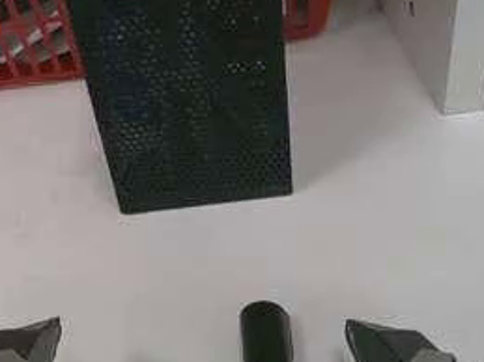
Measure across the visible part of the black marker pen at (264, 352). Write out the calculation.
Actual size ≈ 1.6 cm
Endpoints: (242, 354), (292, 350)
Apparent size = √((292 − 242)² + (354 − 350)²) = 50 px
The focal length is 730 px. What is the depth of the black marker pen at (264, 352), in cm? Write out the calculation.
Depth = focal length × actual size ÷ apparent size = 730 × 1.6 ÷ 50 = 23.4 cm
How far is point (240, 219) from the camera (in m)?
0.291
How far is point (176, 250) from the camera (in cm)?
28.3
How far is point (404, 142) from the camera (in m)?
0.311
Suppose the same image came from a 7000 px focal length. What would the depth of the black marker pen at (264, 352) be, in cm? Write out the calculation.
Depth = focal length × actual size ÷ apparent size = 7000 × 1.6 ÷ 50 = 224.0 cm
